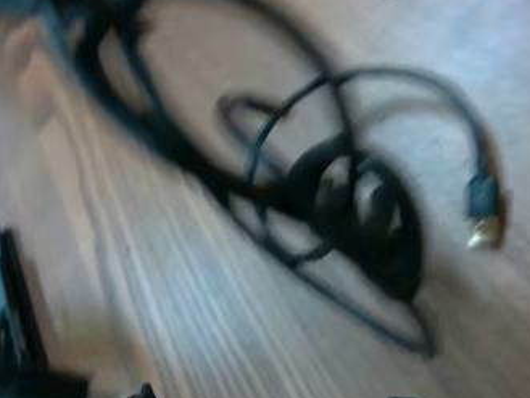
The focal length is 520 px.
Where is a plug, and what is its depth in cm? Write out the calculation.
Location: (487, 202)
Opposite edges: (486, 174), (486, 248)
Apparent size = 248 - 174 = 74 px
Physical size ≈ 3.7 cm
Distance from the camera = focal length · physical size / apparent size = 520 · 3.7 / 74 = 26.0 cm
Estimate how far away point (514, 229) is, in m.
0.248
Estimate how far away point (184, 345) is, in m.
0.362
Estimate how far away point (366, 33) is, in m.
0.330
